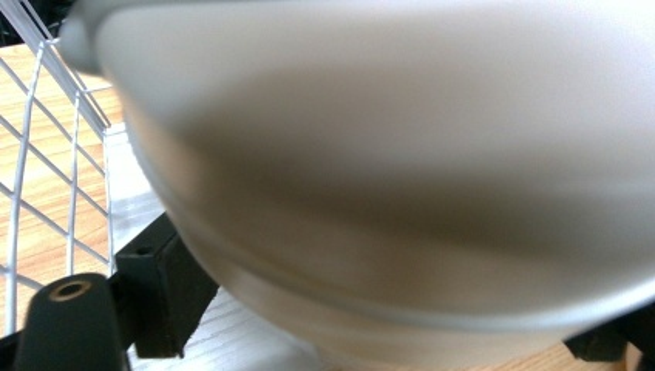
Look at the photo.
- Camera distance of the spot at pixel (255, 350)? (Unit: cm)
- ~11.9 cm
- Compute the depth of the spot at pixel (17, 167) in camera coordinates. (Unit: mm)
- ~103 mm
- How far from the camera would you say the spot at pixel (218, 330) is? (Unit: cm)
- ~12.3 cm
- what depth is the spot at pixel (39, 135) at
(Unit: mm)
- ~194 mm
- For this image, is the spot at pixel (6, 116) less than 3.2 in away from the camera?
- no
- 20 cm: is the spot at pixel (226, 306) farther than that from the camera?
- no
